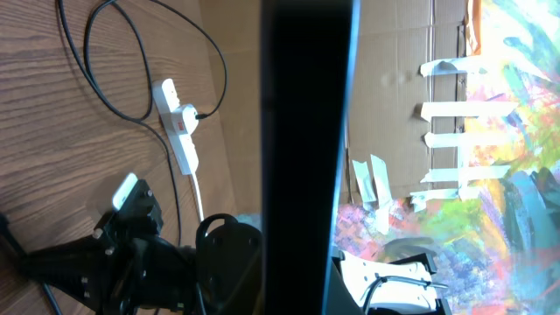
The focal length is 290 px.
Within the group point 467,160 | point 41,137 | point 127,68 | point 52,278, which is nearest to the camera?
point 52,278

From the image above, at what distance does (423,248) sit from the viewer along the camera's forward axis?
45.83 inches

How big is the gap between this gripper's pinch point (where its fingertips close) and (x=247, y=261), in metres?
0.125

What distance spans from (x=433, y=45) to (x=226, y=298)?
3.410ft

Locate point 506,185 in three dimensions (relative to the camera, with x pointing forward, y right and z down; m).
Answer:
(1.085, 0.869, 0.105)

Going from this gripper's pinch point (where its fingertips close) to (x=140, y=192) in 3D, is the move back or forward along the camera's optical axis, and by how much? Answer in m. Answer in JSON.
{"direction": "forward", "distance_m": 0.144}

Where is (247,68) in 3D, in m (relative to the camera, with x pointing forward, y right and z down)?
(0.984, -0.117, -0.309)

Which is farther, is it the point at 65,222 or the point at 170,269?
the point at 65,222

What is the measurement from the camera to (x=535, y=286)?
1201mm

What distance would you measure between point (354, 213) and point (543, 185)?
0.731m

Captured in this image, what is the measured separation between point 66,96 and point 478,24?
1134mm

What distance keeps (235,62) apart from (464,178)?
3.127 ft

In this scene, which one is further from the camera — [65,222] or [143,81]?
[143,81]

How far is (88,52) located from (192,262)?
12.23 inches

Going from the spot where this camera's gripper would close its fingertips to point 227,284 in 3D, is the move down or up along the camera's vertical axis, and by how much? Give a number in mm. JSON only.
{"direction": "down", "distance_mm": 56}

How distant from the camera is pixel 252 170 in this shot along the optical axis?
107.8 cm

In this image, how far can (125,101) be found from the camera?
0.441 meters

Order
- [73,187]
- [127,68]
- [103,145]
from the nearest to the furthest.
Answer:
[73,187]
[103,145]
[127,68]

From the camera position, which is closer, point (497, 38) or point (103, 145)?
point (103, 145)

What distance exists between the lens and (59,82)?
31.6 cm

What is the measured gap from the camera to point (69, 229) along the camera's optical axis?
308 mm

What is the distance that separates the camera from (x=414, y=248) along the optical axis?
3.836 ft

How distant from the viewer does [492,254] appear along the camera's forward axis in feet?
3.832

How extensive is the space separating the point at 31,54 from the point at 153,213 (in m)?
0.214

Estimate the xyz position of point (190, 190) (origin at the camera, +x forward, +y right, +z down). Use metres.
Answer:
(0.659, -0.210, 0.075)

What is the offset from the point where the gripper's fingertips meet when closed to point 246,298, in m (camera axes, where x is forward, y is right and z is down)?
(-0.030, -0.007, -0.001)

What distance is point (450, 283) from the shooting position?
1.205 metres
